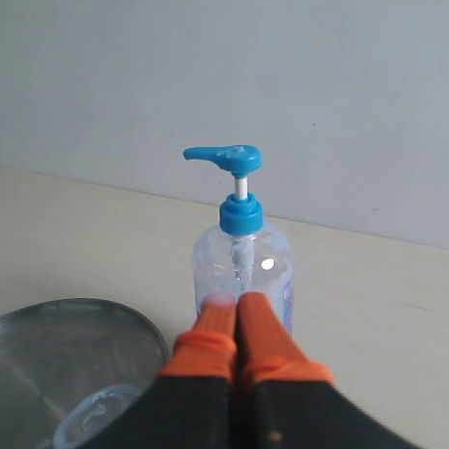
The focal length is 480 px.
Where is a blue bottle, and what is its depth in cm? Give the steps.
Position in the image: (256, 259)
Opposite edges: (196, 243), (286, 236)
Span in pixels = √((286 − 196)² + (243 − 236)²) = 90 px
Physical span ≈ 7.1 cm
Distance = focal length × physical span ÷ span in pixels = 480 × 7.1 ÷ 90 = 37.9 cm
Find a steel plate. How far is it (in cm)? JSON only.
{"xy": [28, 362], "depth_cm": 50.8}
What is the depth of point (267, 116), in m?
0.65
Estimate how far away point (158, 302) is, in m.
0.58
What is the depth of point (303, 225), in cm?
70.4
